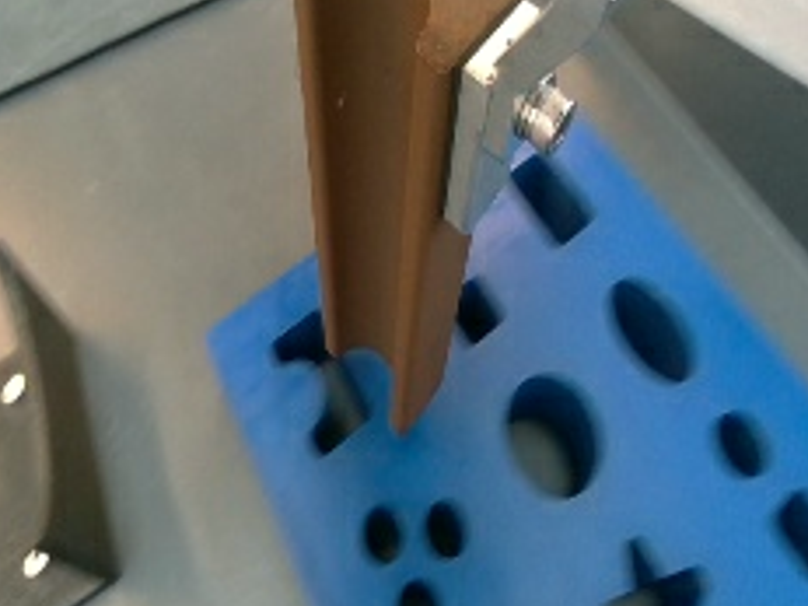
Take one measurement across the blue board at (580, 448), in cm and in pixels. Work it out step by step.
Real size ≈ 23.8 cm
Edge pixels: (298, 563), (787, 365)
Size in the image = √((787 − 298)² + (563 − 365)²) = 528 px
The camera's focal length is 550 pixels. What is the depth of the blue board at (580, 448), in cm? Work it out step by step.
Depth = focal length × real size / size in the image = 550 × 23.8 / 528 = 24.8 cm
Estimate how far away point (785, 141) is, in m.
0.35
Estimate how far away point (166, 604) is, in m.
0.27
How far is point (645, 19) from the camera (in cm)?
42.2
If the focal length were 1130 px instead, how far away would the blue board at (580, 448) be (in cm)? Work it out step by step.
Depth = focal length × real size / size in the image = 1130 × 23.8 / 528 = 50.9 cm
